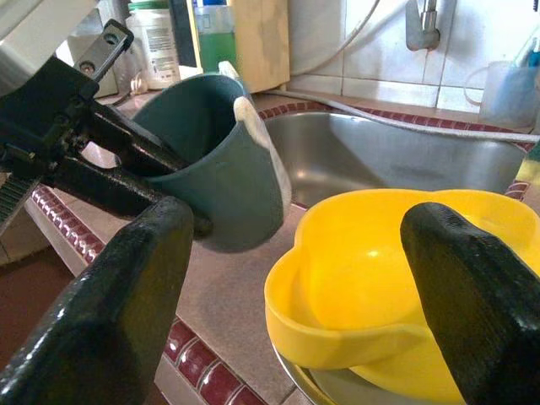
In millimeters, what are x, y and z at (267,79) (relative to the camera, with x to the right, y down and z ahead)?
(-6, -237, 685)

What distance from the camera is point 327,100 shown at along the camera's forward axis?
637mm

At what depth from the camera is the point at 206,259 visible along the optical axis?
9.58 inches

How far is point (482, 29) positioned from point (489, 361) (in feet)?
1.916

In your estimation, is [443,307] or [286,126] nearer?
[443,307]

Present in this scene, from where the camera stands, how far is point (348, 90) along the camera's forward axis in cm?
68.7

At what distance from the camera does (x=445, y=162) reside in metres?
0.518

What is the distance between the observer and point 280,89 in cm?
73.7

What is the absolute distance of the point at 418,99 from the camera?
1.963 ft

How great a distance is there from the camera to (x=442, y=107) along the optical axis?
0.576 metres

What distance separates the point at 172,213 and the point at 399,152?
21.24 inches

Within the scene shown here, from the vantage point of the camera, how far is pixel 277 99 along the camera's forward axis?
693 millimetres

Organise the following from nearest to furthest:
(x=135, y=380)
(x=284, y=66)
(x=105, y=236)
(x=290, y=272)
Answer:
1. (x=135, y=380)
2. (x=290, y=272)
3. (x=105, y=236)
4. (x=284, y=66)

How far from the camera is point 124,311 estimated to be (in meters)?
0.058

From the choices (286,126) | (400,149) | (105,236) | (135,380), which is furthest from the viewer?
(286,126)

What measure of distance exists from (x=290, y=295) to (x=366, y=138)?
512 millimetres

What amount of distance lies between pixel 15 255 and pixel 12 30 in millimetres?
619

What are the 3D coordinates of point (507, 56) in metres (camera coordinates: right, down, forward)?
(0.343, -0.203, 0.490)

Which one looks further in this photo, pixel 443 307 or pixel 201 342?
pixel 201 342

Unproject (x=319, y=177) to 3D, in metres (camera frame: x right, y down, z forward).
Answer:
(0.097, -0.039, 0.680)

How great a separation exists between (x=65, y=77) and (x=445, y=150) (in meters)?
0.511

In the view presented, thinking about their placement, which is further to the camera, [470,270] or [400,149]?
[400,149]

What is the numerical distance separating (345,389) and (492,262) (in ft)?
0.302
